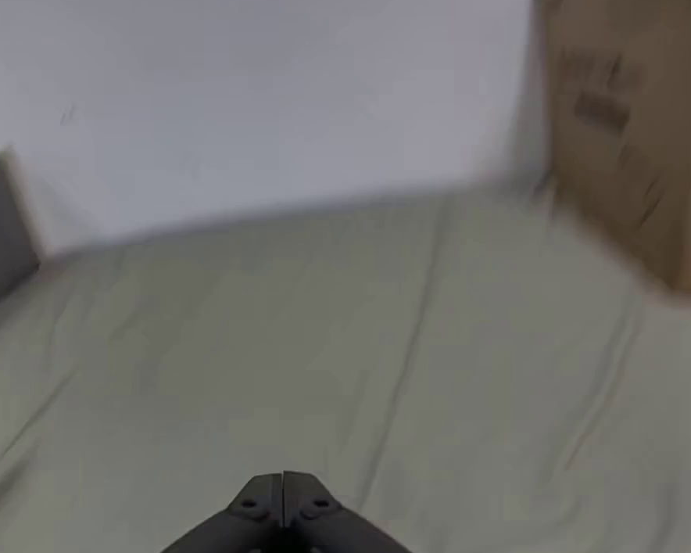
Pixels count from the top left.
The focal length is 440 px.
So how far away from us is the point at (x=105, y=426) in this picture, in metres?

0.516

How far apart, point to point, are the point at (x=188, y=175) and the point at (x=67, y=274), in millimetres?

473

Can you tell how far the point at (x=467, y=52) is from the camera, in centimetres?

96.7

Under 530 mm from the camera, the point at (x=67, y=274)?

no

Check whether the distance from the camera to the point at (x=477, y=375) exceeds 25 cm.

yes

